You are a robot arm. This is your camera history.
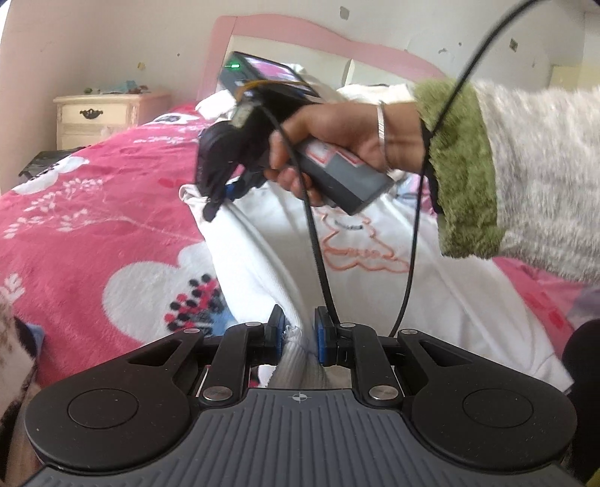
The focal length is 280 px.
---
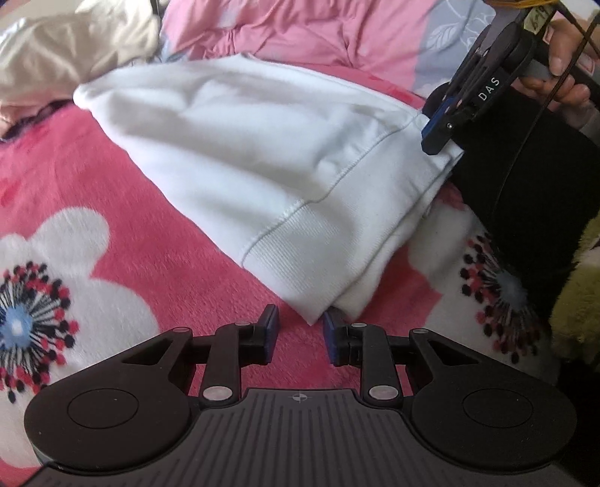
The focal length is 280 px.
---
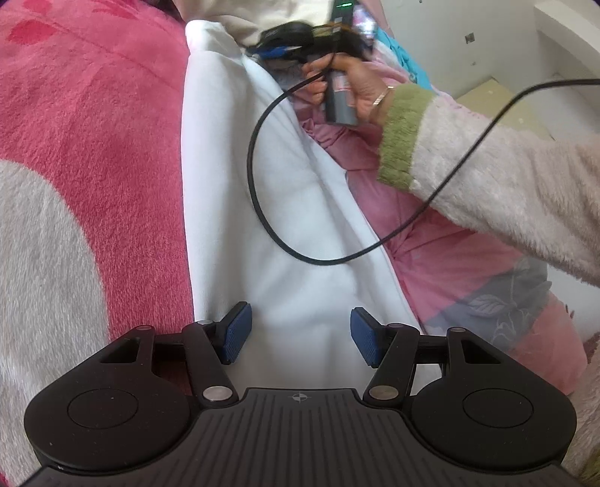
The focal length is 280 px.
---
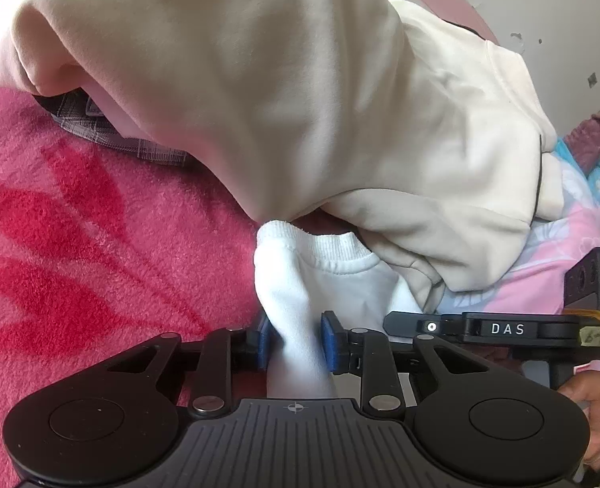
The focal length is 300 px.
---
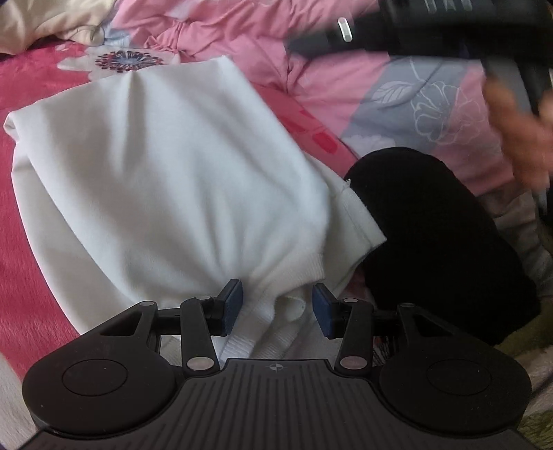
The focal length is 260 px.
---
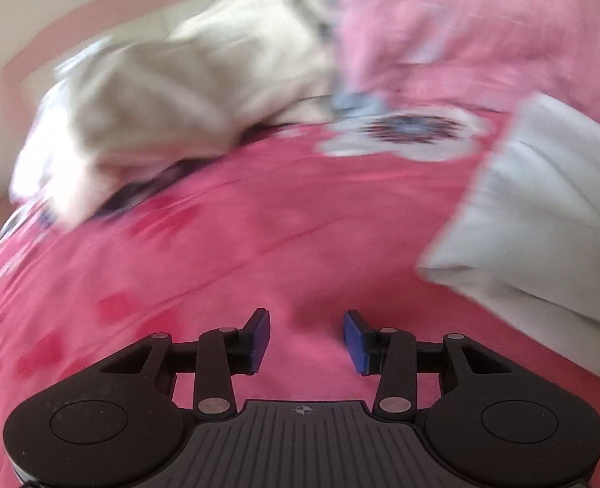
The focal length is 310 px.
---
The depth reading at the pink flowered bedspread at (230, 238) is 24 centimeters.
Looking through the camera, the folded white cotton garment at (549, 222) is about 15 centimeters away.
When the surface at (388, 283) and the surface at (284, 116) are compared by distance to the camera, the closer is the surface at (388, 283).
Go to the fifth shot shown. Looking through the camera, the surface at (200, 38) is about 35 centimeters away.
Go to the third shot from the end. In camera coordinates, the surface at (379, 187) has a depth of 19 centimeters.
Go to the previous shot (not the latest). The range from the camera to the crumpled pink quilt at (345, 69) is 35 centimeters.
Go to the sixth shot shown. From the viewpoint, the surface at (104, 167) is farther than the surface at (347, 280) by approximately 9 centimeters.
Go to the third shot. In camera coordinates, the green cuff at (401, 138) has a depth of 28 centimeters.
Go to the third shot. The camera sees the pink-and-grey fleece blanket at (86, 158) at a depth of 11 centimeters.
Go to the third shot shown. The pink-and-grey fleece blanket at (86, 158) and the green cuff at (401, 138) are 29 centimeters apart.
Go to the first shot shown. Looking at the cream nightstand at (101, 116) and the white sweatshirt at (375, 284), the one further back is the cream nightstand.
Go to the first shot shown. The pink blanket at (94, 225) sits 29 centimeters from the camera.
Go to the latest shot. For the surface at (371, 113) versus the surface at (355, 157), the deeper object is the surface at (371, 113).
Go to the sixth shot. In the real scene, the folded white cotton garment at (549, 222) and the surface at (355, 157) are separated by 20 centimeters, point to point.
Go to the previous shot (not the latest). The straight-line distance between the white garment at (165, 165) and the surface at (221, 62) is 19 centimeters.
